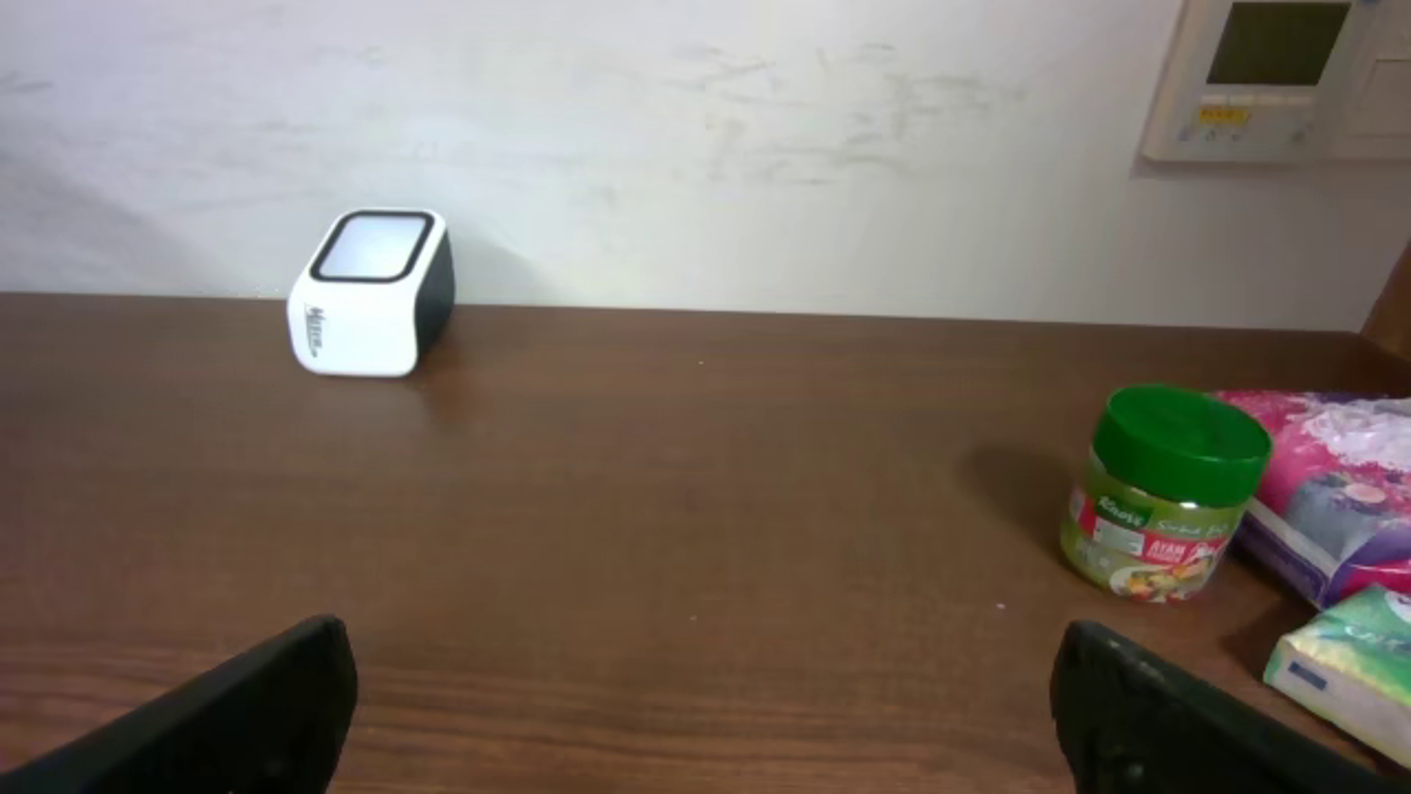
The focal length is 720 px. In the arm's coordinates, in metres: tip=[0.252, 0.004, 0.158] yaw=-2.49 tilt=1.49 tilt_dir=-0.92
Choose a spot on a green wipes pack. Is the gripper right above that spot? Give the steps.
Green wipes pack: at (1339, 664)
Where the gripper would land: below the image
Error right in the image ≈ 0.245 m
Error up in the image ≈ 0.122 m
Image right, in the arm's axes = (cos(yaw), sin(yaw)) = (cos(-2.49), sin(-2.49)) = (-0.795, -0.606)
Image up, in the arm's axes = (-sin(yaw), cos(yaw)) = (0.606, -0.795)
Move = error right · image right + error up · image up = 0.245 · (-0.795, -0.606) + 0.122 · (0.606, -0.795) = (-0.121, -0.245) m
Target = tip + move = (0.252, 0.004) + (-0.121, -0.245) = (0.131, -0.241) m
Distance to move = √((-0.121)² + (-0.245)²) = 0.273 m
Lined up (within 0.02 m)? 0.273 ≥ 0.02, so no
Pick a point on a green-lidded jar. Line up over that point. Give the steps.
Green-lidded jar: at (1178, 459)
Where the gripper would land: below the image
Error right in the image ≈ 0.199 m
Error up in the image ≈ 0.180 m
Image right, in the arm's axes = (cos(yaw), sin(yaw)) = (cos(-2.49), sin(-2.49)) = (-0.795, -0.606)
Image up, in the arm's axes = (-sin(yaw), cos(yaw)) = (0.606, -0.795)
Move = error right · image right + error up · image up = 0.199 · (-0.795, -0.606) + 0.180 · (0.606, -0.795) = (-0.049, -0.264) m
Target = tip + move = (0.252, 0.004) + (-0.049, -0.264) = (0.203, -0.260) m
Distance to move = √((-0.049)² + (-0.264)²) = 0.269 m
Already lined up (within 0.02 m)? 0.269 ≥ 0.02, so no
